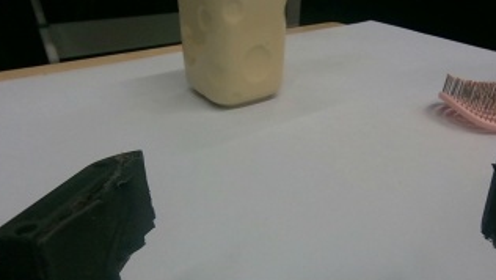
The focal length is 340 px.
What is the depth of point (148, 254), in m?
0.17
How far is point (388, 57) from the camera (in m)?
0.51
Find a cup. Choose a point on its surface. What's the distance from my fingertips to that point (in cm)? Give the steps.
Where the fingertips would meet: at (315, 172), depth ≈ 11.2 cm
Cup: at (231, 2), depth ≈ 27.3 cm
Ahead = object depth - fingertip depth = 27.3 - 11.2 = 16.1 cm
Right of the fingertips ≈ -5.2 cm
Down from the fingertips ≈ -12.7 cm
Total distance = √(ahead² + right² + down²) = √(16.1² + (-5.2)² + (-12.7)²) = 21.2 cm
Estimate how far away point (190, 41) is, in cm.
31.5
